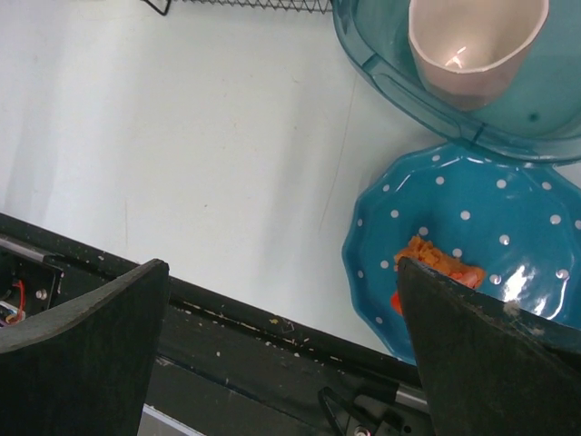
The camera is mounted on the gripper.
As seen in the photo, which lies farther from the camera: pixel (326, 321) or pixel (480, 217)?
Pixel (326, 321)
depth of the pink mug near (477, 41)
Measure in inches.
Approx. 13.0 inches
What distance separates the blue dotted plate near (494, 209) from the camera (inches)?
Approx. 12.9 inches
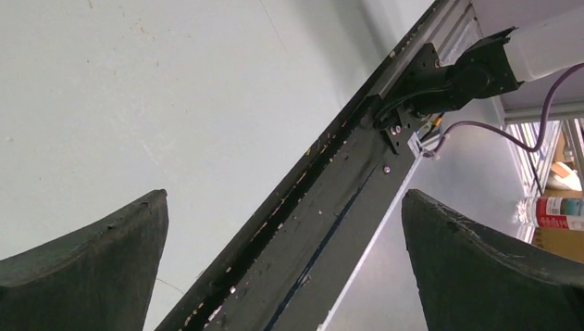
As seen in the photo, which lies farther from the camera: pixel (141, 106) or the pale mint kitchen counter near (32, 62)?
Pixel (141, 106)
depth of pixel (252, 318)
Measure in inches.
Approx. 14.7 inches
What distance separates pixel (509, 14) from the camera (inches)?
Approx. 28.3 inches
